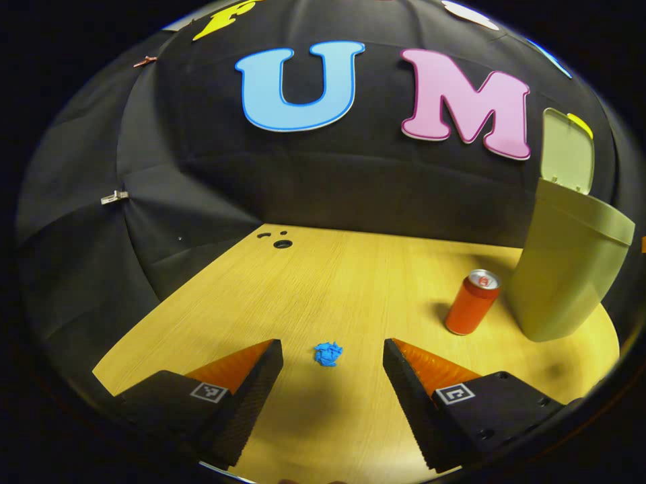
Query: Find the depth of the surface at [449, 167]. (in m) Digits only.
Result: 0.433
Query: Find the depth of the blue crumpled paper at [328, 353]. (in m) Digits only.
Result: 0.257
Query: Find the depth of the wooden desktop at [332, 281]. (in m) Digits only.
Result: 0.421
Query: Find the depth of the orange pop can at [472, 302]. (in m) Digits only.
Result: 0.238
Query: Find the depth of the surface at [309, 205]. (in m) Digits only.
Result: 0.603
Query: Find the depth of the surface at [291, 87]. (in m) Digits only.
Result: 0.394
